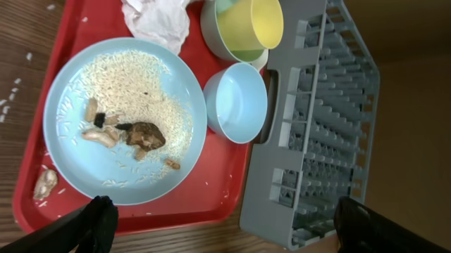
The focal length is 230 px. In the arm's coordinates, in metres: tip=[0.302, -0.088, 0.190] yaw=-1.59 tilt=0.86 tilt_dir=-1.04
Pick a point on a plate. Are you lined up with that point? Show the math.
Plate: at (87, 162)
Where the gripper would land if lowered straight down: (90, 151)
Error right in the image ≈ -0.004 m
Error up in the image ≈ -0.011 m
Image right, in the arm's axes = (cos(yaw), sin(yaw)) = (cos(-1.59), sin(-1.59)) = (-0.019, -1.000)
Image up, in the arm's axes = (-sin(yaw), cos(yaw)) = (1.000, -0.019)
Move = error right · image right + error up · image up = -0.004 · (-0.019, -1.000) + (-0.011) · (1.000, -0.019) = (-0.011, 0.004) m
New position = tip + move = (0.302, -0.088) + (-0.011, 0.004) = (0.291, -0.084) m
Distance to move = √((-0.011)² + 0.004²) = 0.012 m
Lined up (within 0.02 m)? 0.012 < 0.02, so yes
